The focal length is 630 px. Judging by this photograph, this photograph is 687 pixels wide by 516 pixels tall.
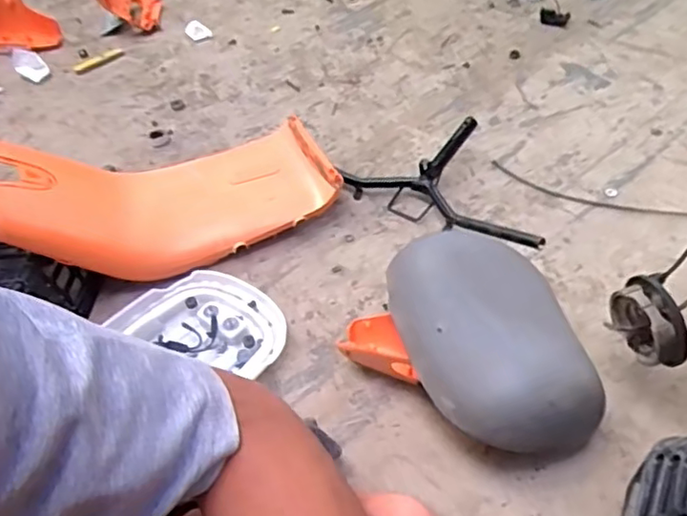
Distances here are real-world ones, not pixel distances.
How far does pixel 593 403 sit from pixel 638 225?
1.688 ft

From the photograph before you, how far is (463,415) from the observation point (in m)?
0.810

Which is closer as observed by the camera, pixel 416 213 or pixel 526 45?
pixel 416 213

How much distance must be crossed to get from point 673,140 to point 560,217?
36.2cm

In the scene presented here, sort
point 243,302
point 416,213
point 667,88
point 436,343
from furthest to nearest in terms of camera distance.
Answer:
point 667,88 > point 416,213 > point 243,302 > point 436,343

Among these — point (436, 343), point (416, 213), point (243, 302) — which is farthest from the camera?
point (416, 213)

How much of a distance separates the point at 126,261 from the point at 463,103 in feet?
2.728

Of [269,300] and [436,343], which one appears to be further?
[269,300]

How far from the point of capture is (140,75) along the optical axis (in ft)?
5.063

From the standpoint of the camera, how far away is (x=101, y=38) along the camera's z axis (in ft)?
5.299

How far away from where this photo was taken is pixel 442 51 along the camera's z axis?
1.609m

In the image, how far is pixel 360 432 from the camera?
92.0 cm

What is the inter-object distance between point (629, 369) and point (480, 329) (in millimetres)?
299

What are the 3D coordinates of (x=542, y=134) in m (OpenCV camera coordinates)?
(0.433, -0.267, 1.393)

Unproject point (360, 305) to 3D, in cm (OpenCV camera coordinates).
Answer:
(2.9, 8.2, 108.1)

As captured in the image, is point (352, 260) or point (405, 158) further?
point (405, 158)

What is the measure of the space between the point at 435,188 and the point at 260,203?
339 mm

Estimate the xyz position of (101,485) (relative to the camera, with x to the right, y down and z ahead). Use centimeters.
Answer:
(-11.2, 10.5, 28.6)

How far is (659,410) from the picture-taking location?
36.33 inches

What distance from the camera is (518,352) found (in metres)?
0.834

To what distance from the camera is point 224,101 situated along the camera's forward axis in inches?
57.90

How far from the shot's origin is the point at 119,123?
55.93 inches

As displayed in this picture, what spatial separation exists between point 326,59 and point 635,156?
2.466 ft
